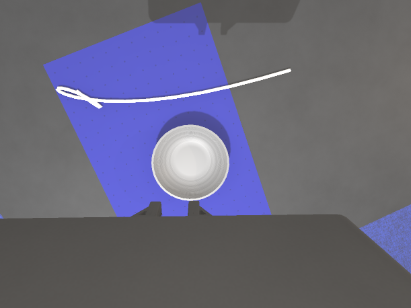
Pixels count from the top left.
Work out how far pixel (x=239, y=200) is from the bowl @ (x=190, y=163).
approx. 10.5 cm
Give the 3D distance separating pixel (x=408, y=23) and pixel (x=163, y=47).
approx. 36.5 cm
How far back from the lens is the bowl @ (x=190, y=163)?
approx. 33.3 cm
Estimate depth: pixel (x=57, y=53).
approx. 30.0 cm
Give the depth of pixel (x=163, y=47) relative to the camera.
approx. 30.6 cm
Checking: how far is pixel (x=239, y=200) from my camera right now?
approx. 35.2 cm
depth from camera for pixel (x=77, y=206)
approx. 33.9 cm
